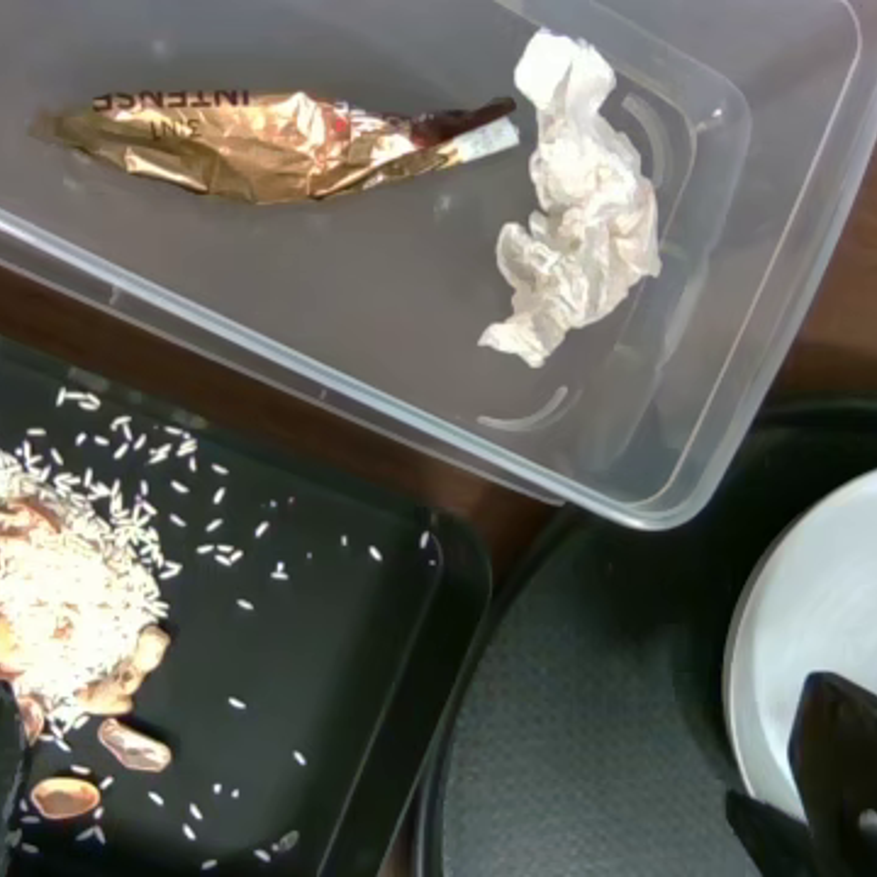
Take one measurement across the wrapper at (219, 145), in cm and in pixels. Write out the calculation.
True size ≈ 15.4 cm
Opposite edges: (59, 141), (490, 154)
Apparent size = sqrt((490 - 59)^2 + (154 - 141)^2) = 431 px
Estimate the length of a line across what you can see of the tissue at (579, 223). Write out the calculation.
True size ≈ 9.1 cm
Opposite edges: (566, 331), (601, 58)
Apparent size = sqrt((601 - 566)^2 + (331 - 58)^2) = 275 px
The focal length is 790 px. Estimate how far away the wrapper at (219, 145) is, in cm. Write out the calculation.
Distance from the camera = focal length * true size / apparent size = 790 * 15.4 / 431 = 28.2 cm
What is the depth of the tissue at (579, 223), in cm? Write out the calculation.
Distance from the camera = focal length * true size / apparent size = 790 * 9.1 / 275 = 26.1 cm
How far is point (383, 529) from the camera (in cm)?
31.4
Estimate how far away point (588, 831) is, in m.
0.329
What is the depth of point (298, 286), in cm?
30.6
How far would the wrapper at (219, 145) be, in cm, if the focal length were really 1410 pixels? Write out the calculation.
Distance from the camera = focal length * true size / apparent size = 1410 * 15.4 / 431 = 50.4 cm
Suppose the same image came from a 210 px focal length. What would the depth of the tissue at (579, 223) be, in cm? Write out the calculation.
Distance from the camera = focal length * true size / apparent size = 210 * 9.1 / 275 = 6.9 cm
